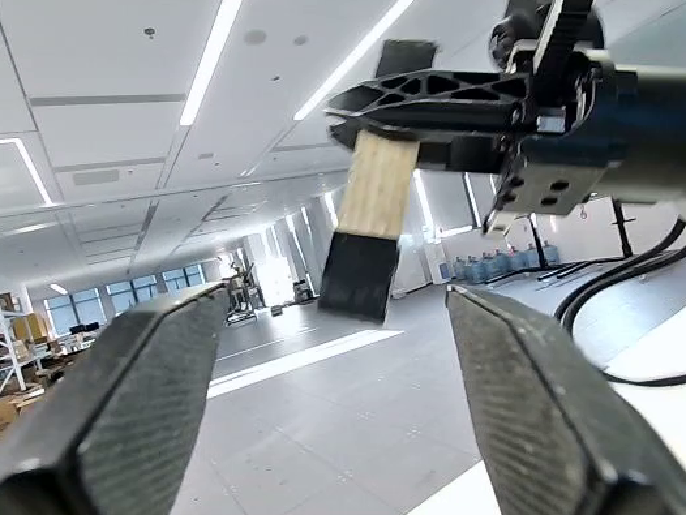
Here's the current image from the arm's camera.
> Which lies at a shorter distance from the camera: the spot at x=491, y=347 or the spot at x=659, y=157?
the spot at x=491, y=347
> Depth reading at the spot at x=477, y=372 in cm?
7.8 cm
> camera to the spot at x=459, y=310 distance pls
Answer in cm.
8.8 cm
